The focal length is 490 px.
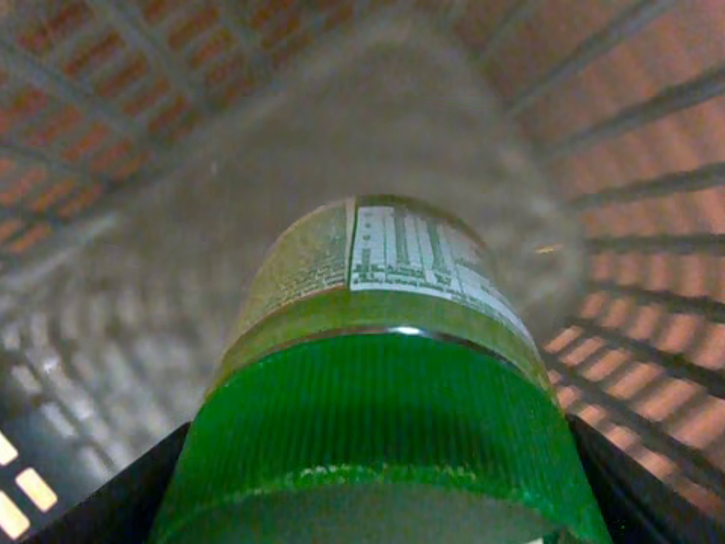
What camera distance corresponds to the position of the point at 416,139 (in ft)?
1.037

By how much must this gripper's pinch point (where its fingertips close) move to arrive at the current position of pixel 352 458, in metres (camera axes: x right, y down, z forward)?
(-0.004, -0.013, -0.040)

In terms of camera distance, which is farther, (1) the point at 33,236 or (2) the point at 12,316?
(2) the point at 12,316

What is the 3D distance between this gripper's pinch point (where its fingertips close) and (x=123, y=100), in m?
0.220

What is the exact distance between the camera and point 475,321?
0.075 m

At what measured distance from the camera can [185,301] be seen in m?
0.317

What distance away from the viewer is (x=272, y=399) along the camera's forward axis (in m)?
0.066

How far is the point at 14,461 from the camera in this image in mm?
291

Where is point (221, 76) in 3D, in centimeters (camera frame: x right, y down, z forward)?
(-7.7, -10.7, 27.0)

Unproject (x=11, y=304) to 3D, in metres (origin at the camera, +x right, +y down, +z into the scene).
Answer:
(-0.218, 0.020, 0.312)

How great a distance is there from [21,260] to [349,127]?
8.47 inches

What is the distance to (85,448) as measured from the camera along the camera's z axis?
31.9cm

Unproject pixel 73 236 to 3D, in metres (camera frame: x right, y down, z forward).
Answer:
(-0.178, -0.022, 0.308)

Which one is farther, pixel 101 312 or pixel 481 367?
pixel 101 312

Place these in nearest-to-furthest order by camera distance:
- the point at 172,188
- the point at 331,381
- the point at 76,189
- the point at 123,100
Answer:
the point at 331,381, the point at 123,100, the point at 76,189, the point at 172,188

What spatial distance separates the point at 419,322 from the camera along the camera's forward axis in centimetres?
7.1

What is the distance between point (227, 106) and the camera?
0.980 ft

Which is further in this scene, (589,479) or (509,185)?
(509,185)

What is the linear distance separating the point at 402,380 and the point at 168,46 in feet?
0.727

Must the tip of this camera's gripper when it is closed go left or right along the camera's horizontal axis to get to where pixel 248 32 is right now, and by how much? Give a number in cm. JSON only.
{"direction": "left", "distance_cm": 6.2}

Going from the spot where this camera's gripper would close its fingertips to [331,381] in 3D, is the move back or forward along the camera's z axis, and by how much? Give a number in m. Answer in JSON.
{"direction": "back", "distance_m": 0.031}

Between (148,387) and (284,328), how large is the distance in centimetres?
28.1

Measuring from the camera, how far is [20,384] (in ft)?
1.030

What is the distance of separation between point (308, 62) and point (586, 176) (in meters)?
0.182

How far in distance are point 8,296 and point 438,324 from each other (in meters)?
0.332

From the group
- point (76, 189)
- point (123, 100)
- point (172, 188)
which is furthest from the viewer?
point (172, 188)

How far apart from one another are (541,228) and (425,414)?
291mm
